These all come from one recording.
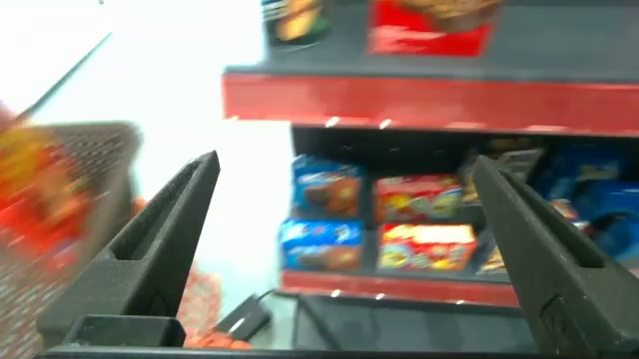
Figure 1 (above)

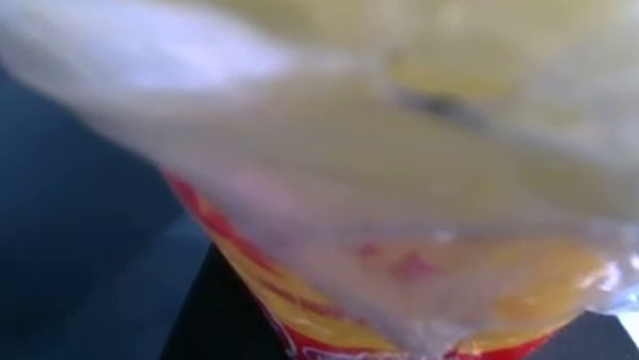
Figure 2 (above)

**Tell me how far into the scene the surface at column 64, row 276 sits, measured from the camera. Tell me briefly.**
Roughly 28.2 cm.

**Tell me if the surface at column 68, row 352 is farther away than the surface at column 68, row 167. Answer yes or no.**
no

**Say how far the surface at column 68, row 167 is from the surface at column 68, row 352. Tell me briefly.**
Approximately 10.1 cm.

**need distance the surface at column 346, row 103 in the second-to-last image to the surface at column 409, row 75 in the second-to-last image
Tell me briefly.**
Roughly 5.5 cm in a straight line.

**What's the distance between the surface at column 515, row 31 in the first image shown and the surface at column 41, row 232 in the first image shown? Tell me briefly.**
Straight line: 45.1 cm.

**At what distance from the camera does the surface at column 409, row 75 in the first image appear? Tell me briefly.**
I'd say 25.6 cm.

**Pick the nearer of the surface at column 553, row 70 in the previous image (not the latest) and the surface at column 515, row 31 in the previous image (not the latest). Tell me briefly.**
The surface at column 553, row 70 in the previous image (not the latest) is nearer.

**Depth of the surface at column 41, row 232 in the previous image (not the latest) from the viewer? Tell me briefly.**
Around 26.6 cm.

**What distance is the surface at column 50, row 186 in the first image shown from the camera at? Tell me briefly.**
Close to 26.5 cm.

